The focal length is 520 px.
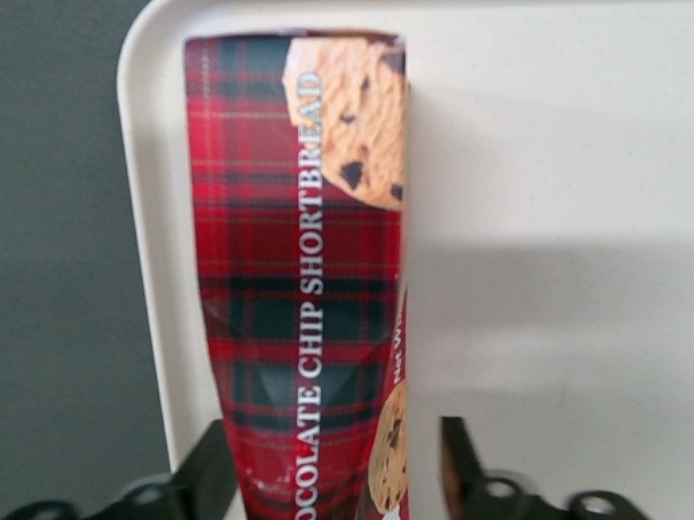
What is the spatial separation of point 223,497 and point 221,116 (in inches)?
4.06

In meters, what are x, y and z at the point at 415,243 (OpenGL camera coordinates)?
(0.024, 0.006, -0.179)

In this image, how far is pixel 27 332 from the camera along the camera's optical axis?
7.92 inches

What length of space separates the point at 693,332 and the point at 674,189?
5.2cm

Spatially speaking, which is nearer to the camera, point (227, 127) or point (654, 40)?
point (227, 127)

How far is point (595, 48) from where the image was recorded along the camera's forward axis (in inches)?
6.28

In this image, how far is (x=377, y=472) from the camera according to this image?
16.9 centimetres

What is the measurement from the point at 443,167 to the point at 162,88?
9.6 cm

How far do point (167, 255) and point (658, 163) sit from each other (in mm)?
170

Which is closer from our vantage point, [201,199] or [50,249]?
[201,199]

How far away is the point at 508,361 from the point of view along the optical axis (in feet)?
0.611

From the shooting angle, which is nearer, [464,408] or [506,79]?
[506,79]

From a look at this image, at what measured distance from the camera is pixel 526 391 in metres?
0.188

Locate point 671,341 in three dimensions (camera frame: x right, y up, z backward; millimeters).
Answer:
(117, -29, -179)

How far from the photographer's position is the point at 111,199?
0.186 meters

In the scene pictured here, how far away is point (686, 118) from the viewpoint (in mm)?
162

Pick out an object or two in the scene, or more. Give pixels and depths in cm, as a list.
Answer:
- tray [609, 313]: 17.9 cm

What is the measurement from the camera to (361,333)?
0.098 meters
